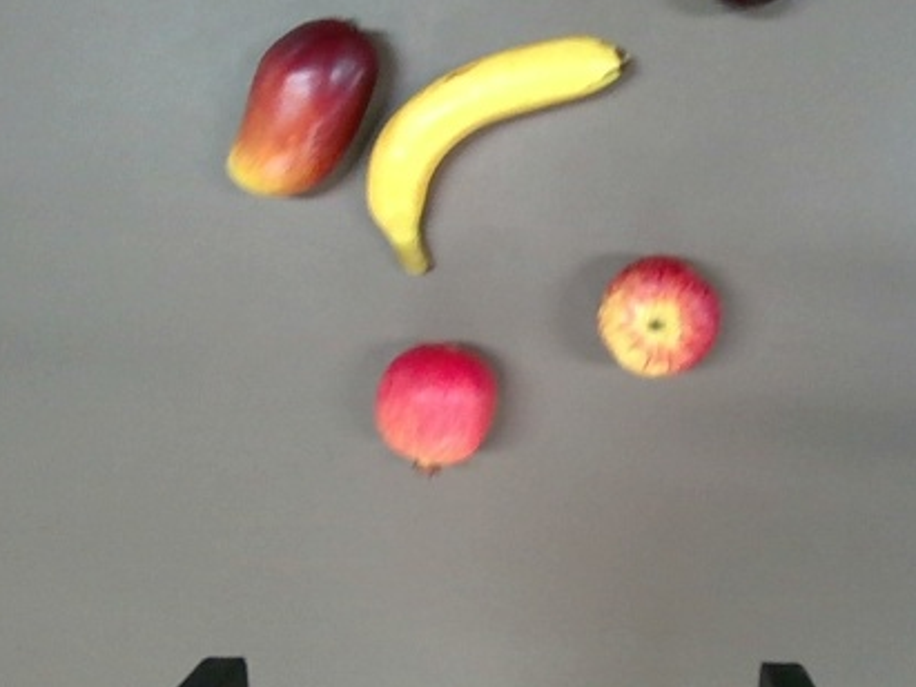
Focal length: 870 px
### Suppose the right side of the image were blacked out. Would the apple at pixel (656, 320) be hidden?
yes

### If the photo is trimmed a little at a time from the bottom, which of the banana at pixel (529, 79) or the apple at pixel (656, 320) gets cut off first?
the apple

